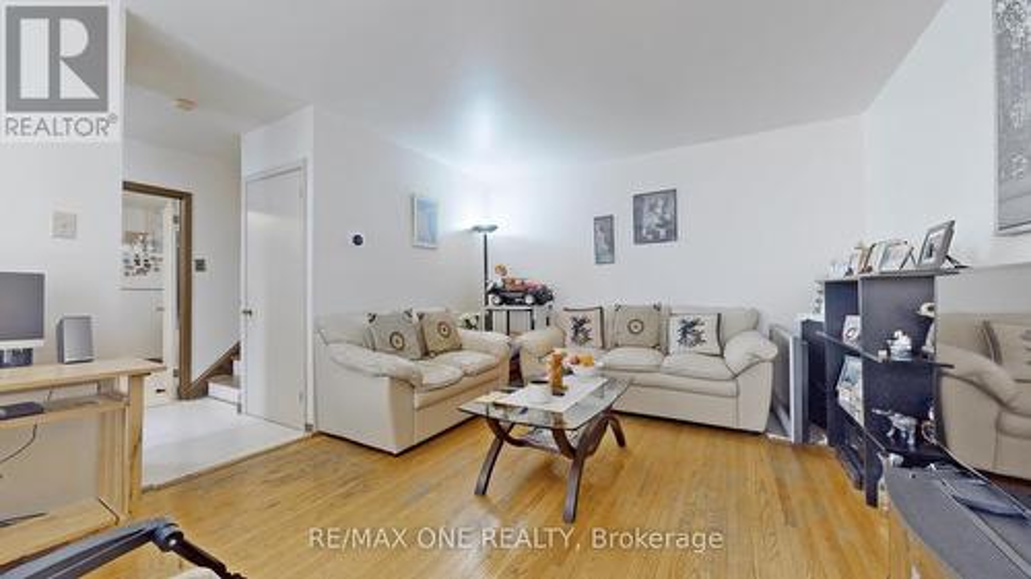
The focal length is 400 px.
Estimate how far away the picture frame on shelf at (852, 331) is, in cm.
225.7
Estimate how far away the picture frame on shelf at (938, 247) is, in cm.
170.2
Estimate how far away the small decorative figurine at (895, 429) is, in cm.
172.7
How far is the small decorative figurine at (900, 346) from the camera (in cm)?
173.9
